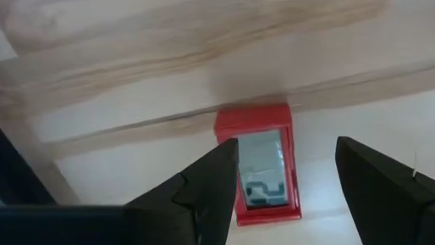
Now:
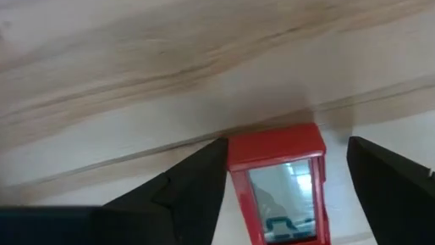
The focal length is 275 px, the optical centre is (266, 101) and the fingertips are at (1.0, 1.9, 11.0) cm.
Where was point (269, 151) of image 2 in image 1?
[249, 122]
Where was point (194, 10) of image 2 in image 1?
[198, 8]
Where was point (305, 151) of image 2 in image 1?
[277, 124]
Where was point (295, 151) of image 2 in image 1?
[270, 123]
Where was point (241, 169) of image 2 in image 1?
[225, 135]
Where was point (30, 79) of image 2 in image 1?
[70, 55]
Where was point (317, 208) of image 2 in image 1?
[288, 175]
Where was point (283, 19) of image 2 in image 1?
[264, 18]
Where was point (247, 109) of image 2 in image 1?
[235, 89]
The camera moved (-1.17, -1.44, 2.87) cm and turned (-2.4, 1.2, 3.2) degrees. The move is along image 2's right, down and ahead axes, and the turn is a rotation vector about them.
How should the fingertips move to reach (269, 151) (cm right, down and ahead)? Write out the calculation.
Match in image 1: (249, 122)
Lens distortion: small
Without the rotation = (249, 122) rotated by (2.4, -1.2, -3.2) degrees = (244, 112)
Disparity in y = 112 - 151 = -39 px
Pixels from centre = 112 - 101 = 11 px
Depth = (focal length * move down - pixels from centre * move ahead) / disparity = (275 * (-1.44) - 11 * 2.87) / (-39) = (-396 - 31.57) / (-39) = -427.57 / (-39) = 11.0 cm
Right of the camera = (x - centre x) * depth / focal length = (269 - 266) * 11.0 / 275 = 0.1 cm
Down from the camera = (y - centre y) * depth / focal length = (151 - 101) * 11.0 / 275 = 2.0 cm
Offset = (right, down, depth) - fingertips = (0.1, 2.0, 11.0) - (1.0, 1.9, 11.0) = (-0.9, 0.1, 0.0) cm
Between the fingers? yes
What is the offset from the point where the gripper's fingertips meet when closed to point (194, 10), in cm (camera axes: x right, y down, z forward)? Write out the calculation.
Match in image 1: (198, 8)
Lens distortion: small
Without the rotation = (198, 8) rotated by (2.4, -1.2, -3.2) degrees = (185, -1)
Disparity in y = -1 - 10 = -11 px
Pixels from centre = -1 - 101 = -102 px
Depth = (focal length * move down - pixels from centre * move ahead) / disparity = (275 * (-1.44) - (-102) * 2.87) / (-11) = (-396 - (-292.74)) / (-11) = -103.26 / (-11) = 9.4 cm
Right of the camera = (x - centre x) * depth / focal length = (194 - 266) * 9.4 / 275 = -2.5 cm
Down from the camera = (y - centre y) * depth / focal length = (10 - 101) * 9.4 / 275 = -3.1 cm
Offset = (right, down, depth) - fingertips = (-2.5, -3.1, 9.4) - (1.0, 1.9, 11.0) = (-3.5, -5.0, -1.6) cm
Between the fingers? no
